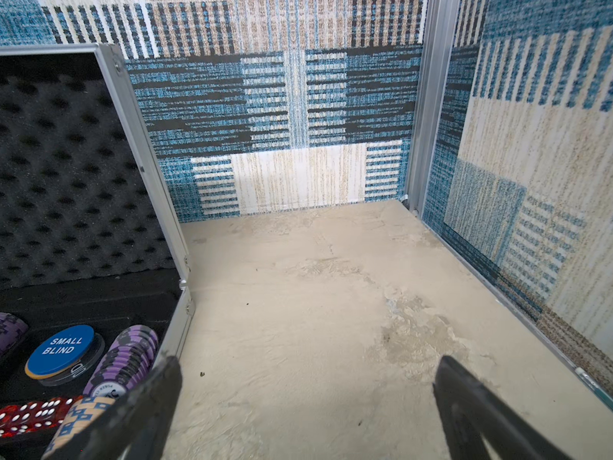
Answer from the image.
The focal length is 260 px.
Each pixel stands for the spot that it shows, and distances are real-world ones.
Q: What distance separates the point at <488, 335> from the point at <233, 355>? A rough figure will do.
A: 10 inches
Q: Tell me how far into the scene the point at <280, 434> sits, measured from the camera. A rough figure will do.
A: 8 inches
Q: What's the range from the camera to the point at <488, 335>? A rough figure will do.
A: 10 inches
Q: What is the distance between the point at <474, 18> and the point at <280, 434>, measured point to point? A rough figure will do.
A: 20 inches
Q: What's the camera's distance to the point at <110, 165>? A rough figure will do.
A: 9 inches
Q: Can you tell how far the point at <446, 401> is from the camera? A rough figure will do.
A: 4 inches
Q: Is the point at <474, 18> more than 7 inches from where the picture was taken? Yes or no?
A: yes
